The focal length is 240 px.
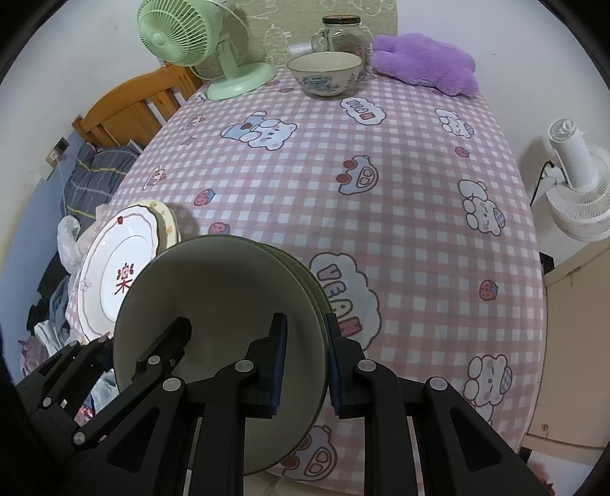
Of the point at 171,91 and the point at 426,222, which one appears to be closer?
the point at 426,222

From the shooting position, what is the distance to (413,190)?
0.238 metres

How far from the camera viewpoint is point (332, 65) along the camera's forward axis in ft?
1.023

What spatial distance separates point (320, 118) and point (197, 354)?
347mm

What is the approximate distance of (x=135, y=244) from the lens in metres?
0.243

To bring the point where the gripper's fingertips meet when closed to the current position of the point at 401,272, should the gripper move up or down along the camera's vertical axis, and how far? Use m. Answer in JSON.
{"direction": "up", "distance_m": 0.026}

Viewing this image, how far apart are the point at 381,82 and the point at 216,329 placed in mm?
491

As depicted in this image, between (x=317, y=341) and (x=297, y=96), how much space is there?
16.75 inches

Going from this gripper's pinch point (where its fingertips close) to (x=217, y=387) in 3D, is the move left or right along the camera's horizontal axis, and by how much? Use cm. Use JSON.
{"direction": "left", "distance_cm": 2.9}

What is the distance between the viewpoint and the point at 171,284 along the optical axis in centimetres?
13.1

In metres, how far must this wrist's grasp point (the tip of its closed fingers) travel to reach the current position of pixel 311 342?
0.033

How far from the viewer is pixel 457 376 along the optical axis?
16.0 cm

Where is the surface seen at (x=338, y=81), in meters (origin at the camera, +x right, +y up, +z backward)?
(0.054, 0.275, -0.278)

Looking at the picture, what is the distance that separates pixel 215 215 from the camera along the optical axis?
0.269m

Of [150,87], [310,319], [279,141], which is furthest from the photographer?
[150,87]

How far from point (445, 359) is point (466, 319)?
43mm

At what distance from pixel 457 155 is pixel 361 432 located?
34.8cm

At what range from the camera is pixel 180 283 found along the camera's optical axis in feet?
0.438

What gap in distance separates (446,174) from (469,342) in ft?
0.651

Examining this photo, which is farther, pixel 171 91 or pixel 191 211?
pixel 171 91

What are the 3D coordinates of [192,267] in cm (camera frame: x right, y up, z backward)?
(-6.7, -0.3, -13.2)

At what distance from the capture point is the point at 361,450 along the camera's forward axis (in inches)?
5.89

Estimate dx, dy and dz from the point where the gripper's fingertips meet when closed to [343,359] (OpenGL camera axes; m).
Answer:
(0.014, -0.001, 0.047)

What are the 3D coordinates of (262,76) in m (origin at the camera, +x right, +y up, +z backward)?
(-0.089, 0.411, -0.396)

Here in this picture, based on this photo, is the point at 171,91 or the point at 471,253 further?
the point at 171,91

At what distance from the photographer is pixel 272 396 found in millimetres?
67

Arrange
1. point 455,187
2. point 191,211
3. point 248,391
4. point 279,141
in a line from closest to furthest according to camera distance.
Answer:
1. point 248,391
2. point 455,187
3. point 191,211
4. point 279,141
